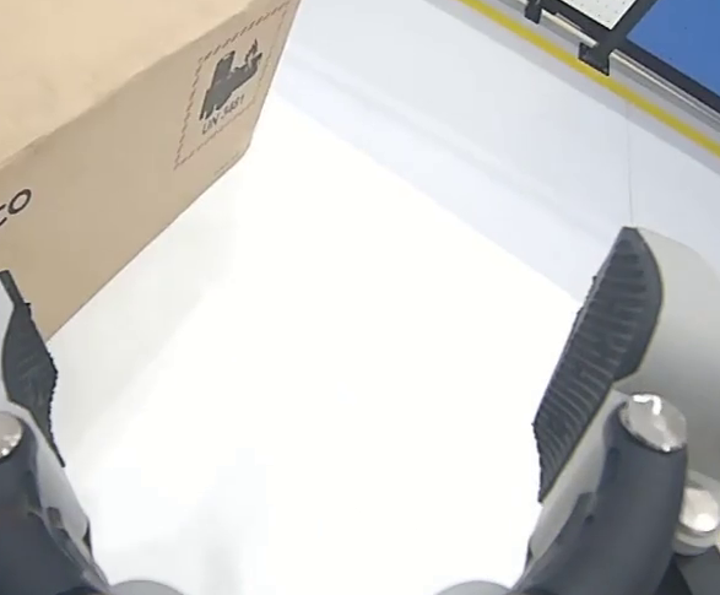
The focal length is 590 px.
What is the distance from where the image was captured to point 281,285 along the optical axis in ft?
1.33

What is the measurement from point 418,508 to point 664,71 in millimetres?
2348

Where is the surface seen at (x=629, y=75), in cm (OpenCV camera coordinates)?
(102.5, -82.8, 218.0)

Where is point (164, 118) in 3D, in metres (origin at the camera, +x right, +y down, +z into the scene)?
(-0.099, -0.086, 0.280)

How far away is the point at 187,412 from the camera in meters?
0.34

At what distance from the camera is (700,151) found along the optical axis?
6.850 ft

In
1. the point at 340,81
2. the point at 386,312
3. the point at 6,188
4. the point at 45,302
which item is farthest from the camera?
the point at 340,81

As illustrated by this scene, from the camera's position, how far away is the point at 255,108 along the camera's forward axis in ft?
1.29

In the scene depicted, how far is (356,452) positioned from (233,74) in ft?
0.77

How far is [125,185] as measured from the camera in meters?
0.29

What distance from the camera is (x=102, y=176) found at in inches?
10.24

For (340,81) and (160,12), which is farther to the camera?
(340,81)

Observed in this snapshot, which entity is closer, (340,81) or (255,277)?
(255,277)

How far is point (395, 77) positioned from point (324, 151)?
1247 millimetres

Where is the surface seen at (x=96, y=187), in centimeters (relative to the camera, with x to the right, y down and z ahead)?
(-12.4, -4.8, 26.2)

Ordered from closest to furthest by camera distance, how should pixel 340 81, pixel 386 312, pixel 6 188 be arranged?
1. pixel 6 188
2. pixel 386 312
3. pixel 340 81

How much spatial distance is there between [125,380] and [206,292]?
73 millimetres

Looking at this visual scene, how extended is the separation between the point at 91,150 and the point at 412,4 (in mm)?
1879

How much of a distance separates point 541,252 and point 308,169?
3.713ft

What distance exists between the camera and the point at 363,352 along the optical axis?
40.8cm

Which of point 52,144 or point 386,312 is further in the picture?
point 386,312

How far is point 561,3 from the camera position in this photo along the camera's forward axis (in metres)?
2.13

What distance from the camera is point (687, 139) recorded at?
2096 millimetres
